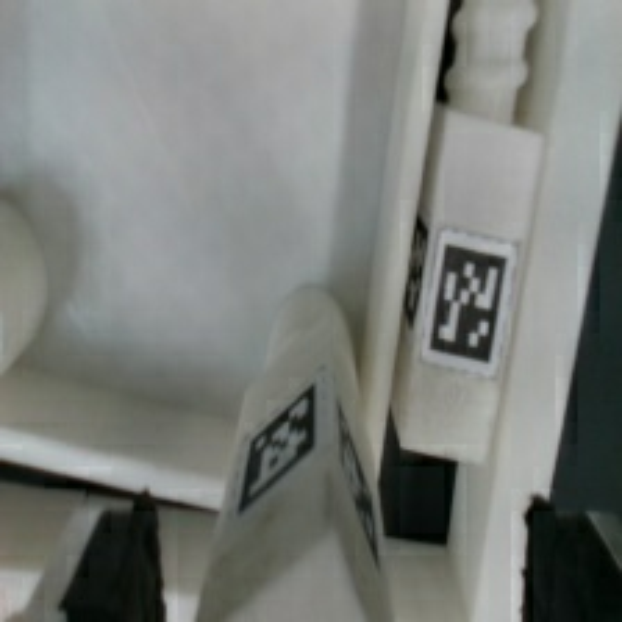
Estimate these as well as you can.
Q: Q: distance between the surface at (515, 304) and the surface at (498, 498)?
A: About 39 millimetres.
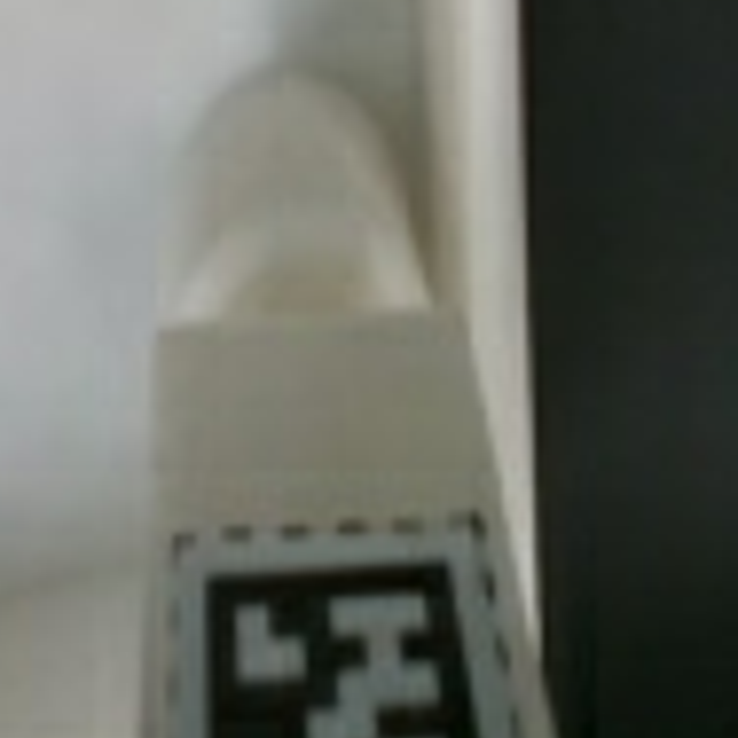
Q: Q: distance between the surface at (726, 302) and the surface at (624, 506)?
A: About 21 millimetres.
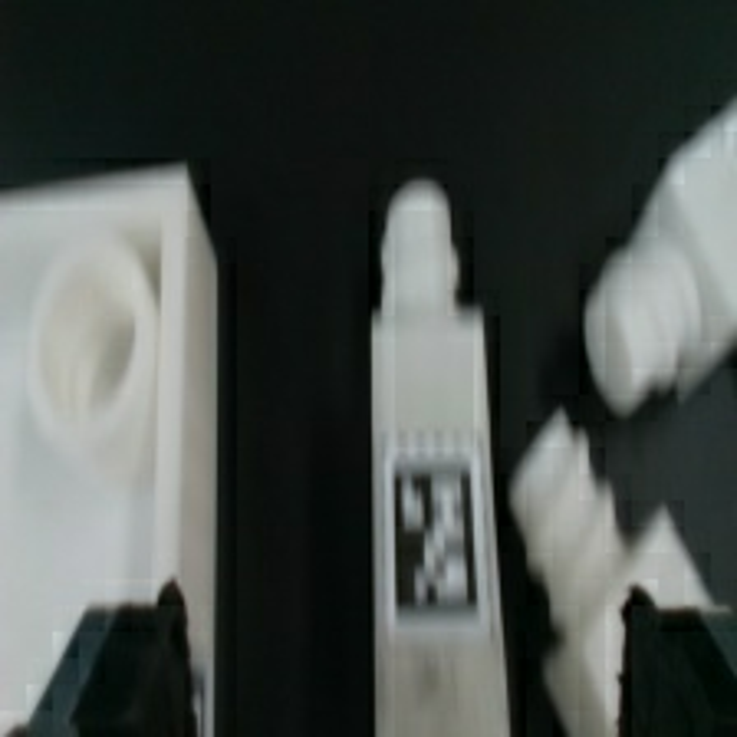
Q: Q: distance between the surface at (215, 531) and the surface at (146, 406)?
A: About 32 millimetres.
